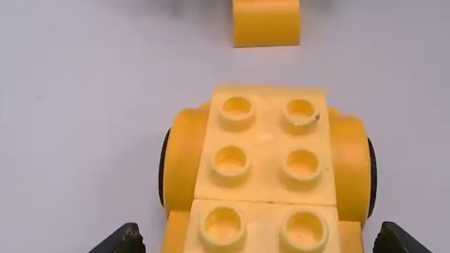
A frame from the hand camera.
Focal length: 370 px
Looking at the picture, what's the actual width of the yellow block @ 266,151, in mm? 31
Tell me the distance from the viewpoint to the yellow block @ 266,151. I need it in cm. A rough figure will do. 9
